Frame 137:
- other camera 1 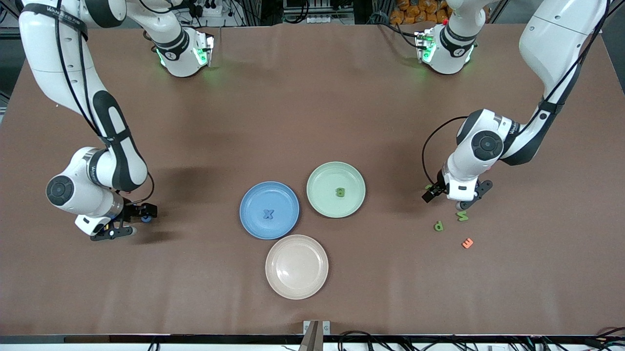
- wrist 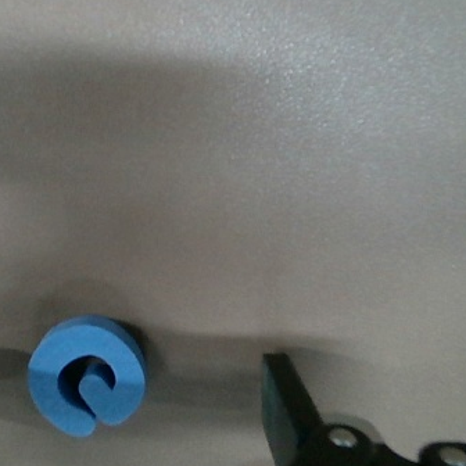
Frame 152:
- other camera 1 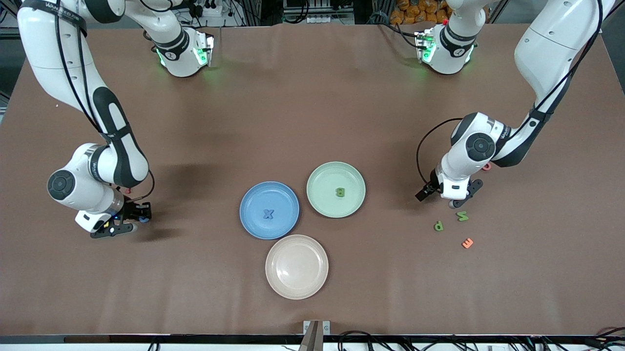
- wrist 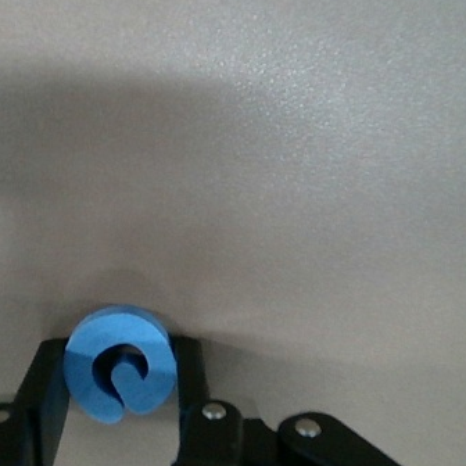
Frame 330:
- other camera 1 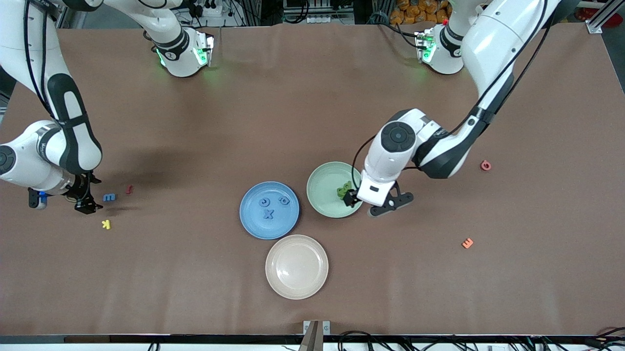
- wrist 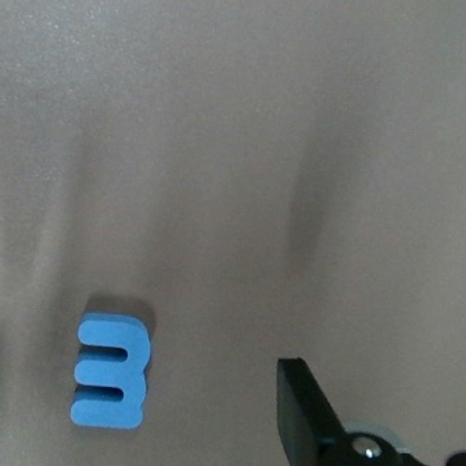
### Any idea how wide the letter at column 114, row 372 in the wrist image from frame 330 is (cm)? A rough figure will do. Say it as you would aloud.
Two centimetres

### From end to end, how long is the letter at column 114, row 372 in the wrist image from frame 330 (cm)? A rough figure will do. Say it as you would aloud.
Four centimetres

